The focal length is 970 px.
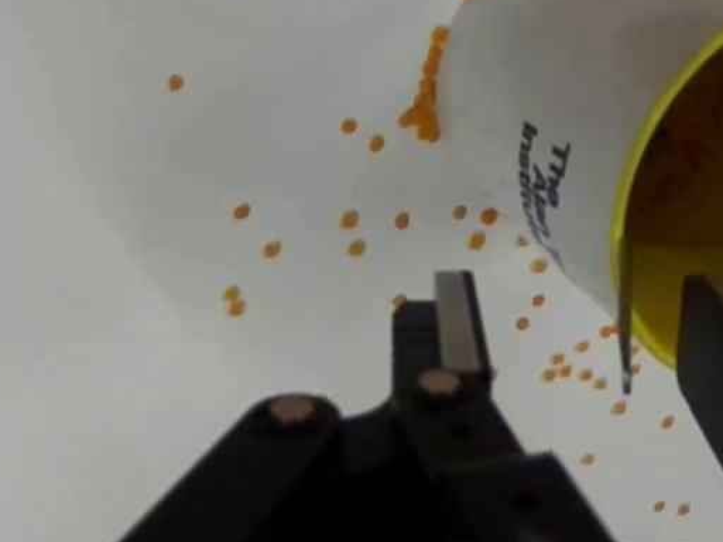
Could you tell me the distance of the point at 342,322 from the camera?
27.5 cm

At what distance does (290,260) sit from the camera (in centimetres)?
26.1

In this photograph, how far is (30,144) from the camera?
0.746 feet

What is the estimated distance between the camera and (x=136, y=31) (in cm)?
22.4

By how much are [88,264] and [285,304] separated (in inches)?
2.11

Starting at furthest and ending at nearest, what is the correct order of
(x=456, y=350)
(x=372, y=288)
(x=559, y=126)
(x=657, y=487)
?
(x=657, y=487), (x=372, y=288), (x=559, y=126), (x=456, y=350)

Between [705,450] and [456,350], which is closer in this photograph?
[456,350]

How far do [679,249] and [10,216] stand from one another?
0.167 metres

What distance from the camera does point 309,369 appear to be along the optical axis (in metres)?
0.278

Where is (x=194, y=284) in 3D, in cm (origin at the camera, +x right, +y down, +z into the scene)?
(-4.4, 0.3, 25.6)

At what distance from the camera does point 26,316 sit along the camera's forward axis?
0.245 metres

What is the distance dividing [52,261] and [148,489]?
75mm

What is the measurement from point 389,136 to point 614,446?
0.144m

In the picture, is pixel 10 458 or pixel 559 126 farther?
pixel 10 458

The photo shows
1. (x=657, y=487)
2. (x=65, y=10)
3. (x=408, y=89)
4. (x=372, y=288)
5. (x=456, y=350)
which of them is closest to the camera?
(x=456, y=350)

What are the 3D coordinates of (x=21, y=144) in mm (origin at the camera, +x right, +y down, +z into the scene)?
(-79, -30, 227)

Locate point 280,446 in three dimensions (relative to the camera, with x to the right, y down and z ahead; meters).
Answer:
(-0.009, 0.020, 0.113)

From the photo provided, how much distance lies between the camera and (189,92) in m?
0.234

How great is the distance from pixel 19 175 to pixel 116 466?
0.288 feet

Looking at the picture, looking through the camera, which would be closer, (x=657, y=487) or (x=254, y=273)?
(x=254, y=273)

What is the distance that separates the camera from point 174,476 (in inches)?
10.96

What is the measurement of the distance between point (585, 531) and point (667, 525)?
0.942 feet

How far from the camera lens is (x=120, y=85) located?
8.98 inches
